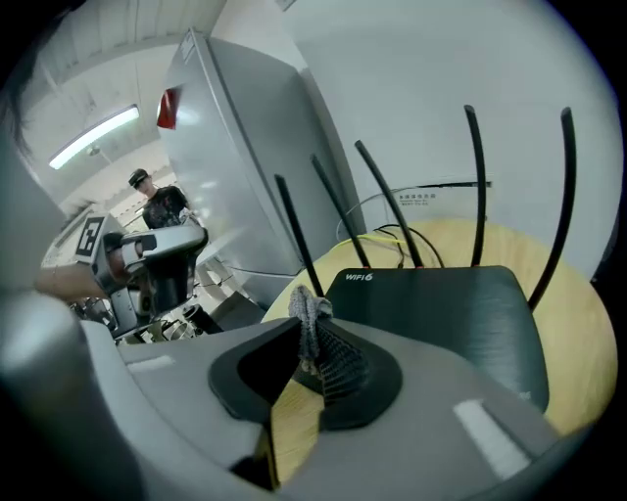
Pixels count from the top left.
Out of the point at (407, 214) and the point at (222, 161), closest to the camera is the point at (222, 161).
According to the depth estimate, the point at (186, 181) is 43.6 centimeters from the camera.
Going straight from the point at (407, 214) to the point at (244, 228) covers 47.2 centimeters.
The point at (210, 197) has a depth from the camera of 40.6 centimeters.
